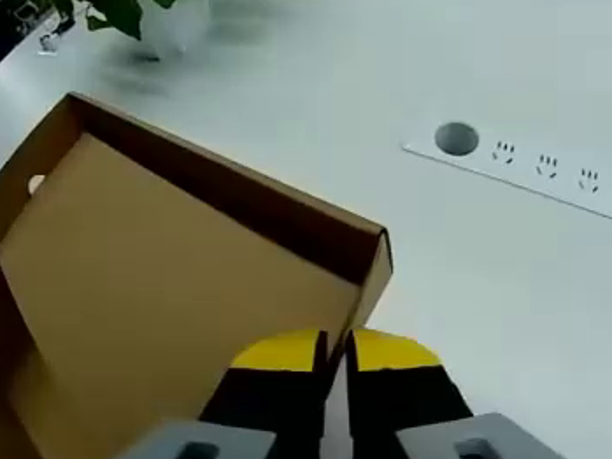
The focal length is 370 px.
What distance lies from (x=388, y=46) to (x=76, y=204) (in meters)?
0.372

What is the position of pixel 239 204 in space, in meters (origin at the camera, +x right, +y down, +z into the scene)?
(-0.032, -0.012, 0.175)

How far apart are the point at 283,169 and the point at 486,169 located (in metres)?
0.181

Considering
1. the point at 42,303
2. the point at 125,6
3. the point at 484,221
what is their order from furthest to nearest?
1. the point at 125,6
2. the point at 484,221
3. the point at 42,303

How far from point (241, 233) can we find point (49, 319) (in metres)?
0.144

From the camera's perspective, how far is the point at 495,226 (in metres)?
0.257

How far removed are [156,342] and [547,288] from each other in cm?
24.9

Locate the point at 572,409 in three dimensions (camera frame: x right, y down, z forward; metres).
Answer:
(0.168, 0.129, 0.176)

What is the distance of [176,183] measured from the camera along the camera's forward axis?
20.5 cm

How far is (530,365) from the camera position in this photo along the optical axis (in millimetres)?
202

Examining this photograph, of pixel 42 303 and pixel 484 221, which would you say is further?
pixel 484 221

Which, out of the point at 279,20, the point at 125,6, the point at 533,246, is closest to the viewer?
the point at 533,246

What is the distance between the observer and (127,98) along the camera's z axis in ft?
1.572

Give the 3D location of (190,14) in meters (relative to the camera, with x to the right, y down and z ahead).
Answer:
(-0.184, -0.316, 0.472)

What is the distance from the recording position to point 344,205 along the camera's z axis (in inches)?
11.81

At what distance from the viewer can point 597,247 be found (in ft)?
0.726

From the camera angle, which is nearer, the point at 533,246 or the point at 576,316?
the point at 576,316

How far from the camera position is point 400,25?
41.2cm

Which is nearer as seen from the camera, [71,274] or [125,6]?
[71,274]

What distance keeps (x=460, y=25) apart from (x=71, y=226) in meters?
0.474

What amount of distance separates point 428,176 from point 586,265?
15.1 cm

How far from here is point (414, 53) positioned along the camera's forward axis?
37.7cm

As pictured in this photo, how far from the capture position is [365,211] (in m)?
0.292
